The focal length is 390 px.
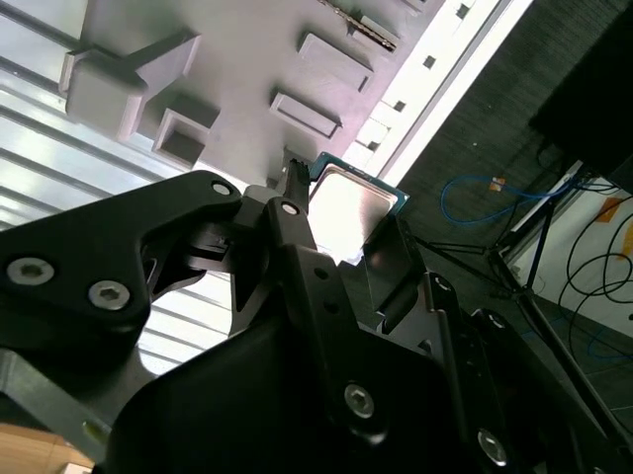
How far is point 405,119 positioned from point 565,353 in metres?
0.980

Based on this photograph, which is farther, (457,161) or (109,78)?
(457,161)

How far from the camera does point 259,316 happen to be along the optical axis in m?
0.095

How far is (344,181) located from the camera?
0.142 metres

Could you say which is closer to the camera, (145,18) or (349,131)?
(145,18)

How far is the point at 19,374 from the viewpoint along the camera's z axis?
0.202ft

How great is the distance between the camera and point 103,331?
62 millimetres

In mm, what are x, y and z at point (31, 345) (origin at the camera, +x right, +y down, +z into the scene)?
(-45, 18, 62)

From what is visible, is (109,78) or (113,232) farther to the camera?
(109,78)

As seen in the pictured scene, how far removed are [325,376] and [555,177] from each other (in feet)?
4.971

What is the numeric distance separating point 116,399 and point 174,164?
315 mm

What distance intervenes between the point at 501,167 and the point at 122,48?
1.265 metres

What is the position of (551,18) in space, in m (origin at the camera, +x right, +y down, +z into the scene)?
(0.637, -0.582, 1.044)

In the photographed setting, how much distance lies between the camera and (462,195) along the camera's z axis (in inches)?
53.32

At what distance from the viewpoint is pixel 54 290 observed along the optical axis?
0.062 meters

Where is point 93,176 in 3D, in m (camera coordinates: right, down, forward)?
(-0.202, -0.052, 0.353)

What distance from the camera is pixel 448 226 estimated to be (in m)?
1.424

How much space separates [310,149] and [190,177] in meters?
0.238

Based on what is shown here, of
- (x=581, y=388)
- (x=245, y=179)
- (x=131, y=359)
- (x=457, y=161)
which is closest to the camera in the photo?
(x=131, y=359)

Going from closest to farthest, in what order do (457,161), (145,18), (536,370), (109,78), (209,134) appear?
(536,370) → (109,78) → (145,18) → (209,134) → (457,161)

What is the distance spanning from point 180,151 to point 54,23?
0.415ft

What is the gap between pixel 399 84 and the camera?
0.315 m

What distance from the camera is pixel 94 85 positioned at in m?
0.170
